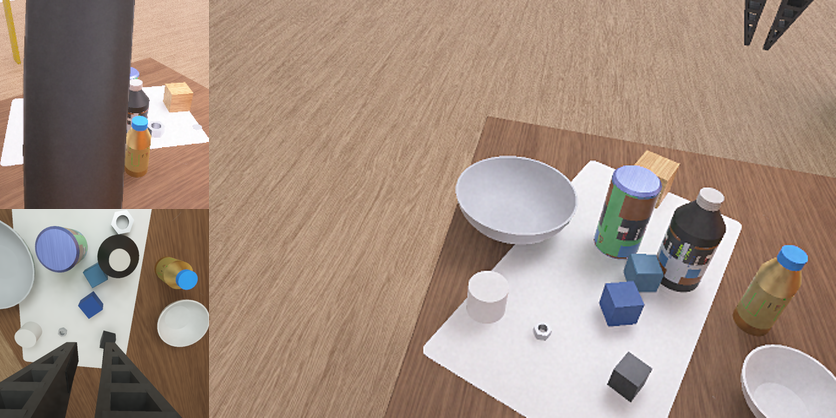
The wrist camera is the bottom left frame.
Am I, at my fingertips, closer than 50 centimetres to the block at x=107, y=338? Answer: Yes
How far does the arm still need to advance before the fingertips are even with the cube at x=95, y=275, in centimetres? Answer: 29.8 centimetres.
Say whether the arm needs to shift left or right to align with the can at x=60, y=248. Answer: Going by the photo, left.
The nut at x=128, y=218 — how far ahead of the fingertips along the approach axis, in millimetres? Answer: 319 millimetres in the pointing direction.
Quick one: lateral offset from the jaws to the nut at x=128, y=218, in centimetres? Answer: Close to 3.5 centimetres right.
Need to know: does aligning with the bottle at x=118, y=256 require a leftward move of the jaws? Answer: No
